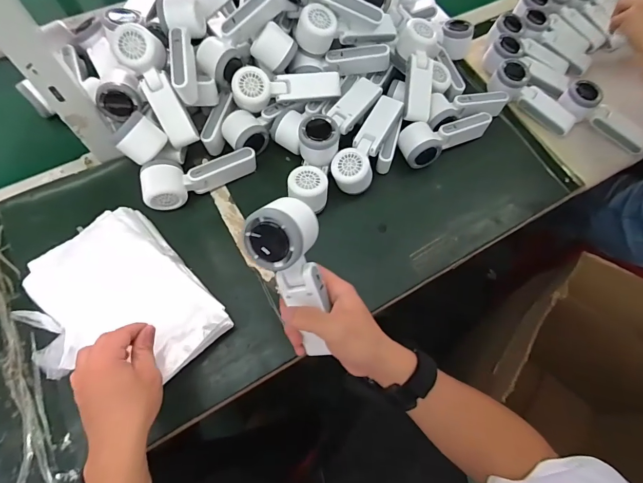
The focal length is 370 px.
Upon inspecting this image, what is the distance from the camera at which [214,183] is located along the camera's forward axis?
0.576 metres

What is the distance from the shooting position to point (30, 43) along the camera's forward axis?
431mm

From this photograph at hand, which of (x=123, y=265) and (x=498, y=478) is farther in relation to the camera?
(x=123, y=265)

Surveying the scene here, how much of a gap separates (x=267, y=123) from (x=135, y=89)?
19.8 cm

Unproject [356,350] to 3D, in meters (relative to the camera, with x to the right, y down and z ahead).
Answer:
(0.033, 0.101, 0.342)

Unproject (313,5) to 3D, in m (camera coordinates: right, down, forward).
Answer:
(-0.011, -0.353, 0.558)

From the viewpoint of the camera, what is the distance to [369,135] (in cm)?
56.7

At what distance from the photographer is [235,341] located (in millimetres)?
490

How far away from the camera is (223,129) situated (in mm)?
589

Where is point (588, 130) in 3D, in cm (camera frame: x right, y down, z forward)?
(48.9, -20.2, 65.2)

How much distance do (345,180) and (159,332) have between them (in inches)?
12.49

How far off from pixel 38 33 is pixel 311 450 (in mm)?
686

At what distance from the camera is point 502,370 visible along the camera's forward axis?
2.157 ft

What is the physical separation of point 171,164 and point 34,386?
32.9 cm

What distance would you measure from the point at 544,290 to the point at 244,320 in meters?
0.615

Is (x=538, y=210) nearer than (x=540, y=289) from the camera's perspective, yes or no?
Yes

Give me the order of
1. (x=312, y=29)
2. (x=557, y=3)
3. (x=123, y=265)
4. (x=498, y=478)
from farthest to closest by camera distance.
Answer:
(x=557, y=3) → (x=312, y=29) → (x=123, y=265) → (x=498, y=478)

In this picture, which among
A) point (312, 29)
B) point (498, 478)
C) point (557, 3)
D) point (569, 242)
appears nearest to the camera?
point (498, 478)

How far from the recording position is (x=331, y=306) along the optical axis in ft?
1.212

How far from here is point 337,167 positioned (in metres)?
0.551

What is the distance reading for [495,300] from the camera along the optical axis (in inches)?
53.22

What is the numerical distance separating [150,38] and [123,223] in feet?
0.833

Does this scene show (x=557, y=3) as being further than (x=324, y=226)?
Yes
